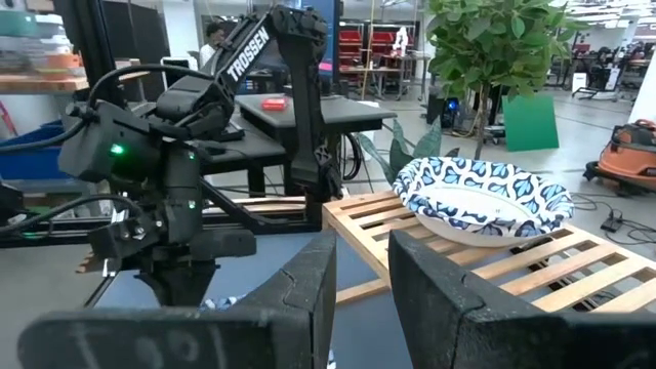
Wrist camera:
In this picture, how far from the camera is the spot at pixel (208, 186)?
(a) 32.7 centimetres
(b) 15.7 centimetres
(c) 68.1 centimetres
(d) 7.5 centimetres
(c) 68.1 centimetres
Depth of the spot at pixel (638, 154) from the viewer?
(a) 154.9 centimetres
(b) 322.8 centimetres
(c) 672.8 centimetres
(b) 322.8 centimetres
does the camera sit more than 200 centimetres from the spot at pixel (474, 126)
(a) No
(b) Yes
(b) Yes
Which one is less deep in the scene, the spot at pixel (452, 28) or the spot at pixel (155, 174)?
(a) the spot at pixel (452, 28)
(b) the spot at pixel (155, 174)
(b) the spot at pixel (155, 174)
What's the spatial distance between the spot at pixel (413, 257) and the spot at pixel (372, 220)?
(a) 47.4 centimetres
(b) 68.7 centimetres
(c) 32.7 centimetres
(c) 32.7 centimetres
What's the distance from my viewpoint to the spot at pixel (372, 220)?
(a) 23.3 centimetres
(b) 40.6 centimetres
(b) 40.6 centimetres
